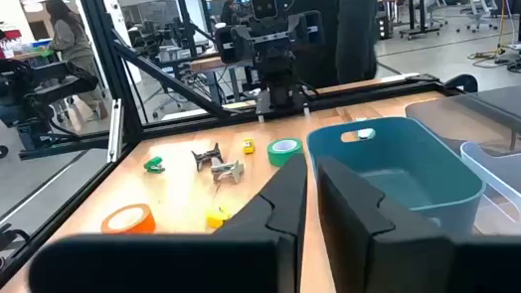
- Is the separation between the green tape roll and the tool tip below 240 mm?
- No
